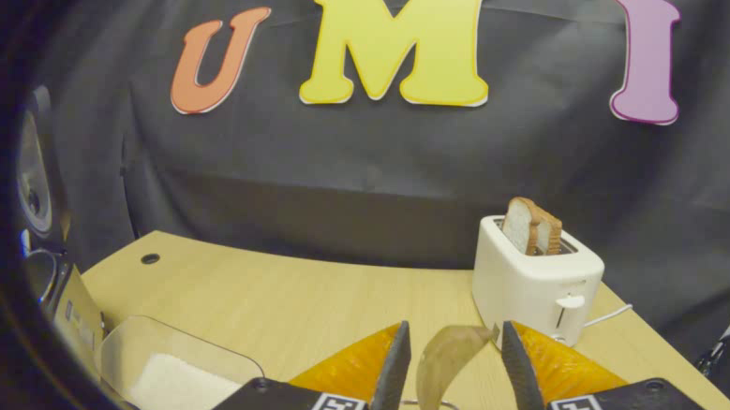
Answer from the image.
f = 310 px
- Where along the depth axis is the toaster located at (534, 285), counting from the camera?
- 28.1 cm
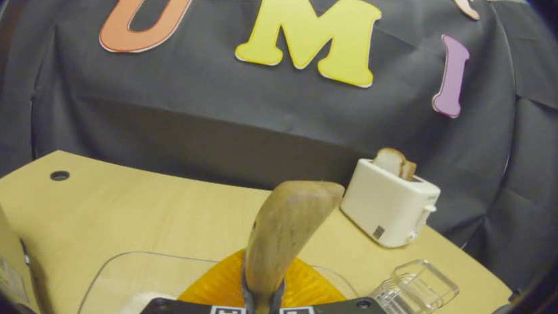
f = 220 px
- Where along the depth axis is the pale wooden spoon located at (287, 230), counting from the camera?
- 8.4 cm
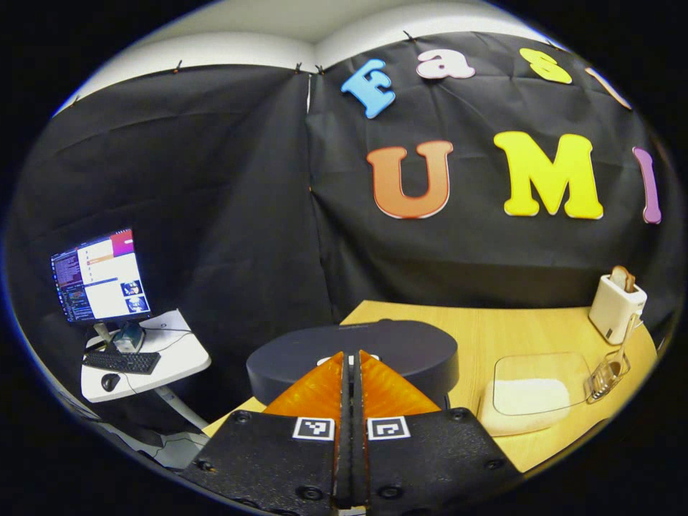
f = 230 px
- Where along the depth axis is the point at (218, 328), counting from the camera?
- 80.0 cm
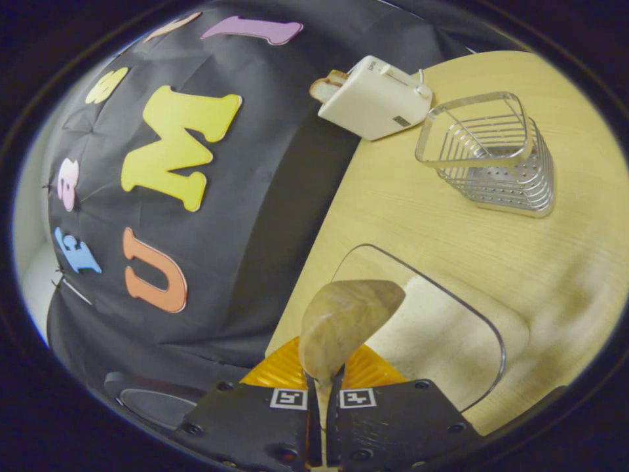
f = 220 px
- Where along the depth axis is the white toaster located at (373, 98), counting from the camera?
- 30.2 cm
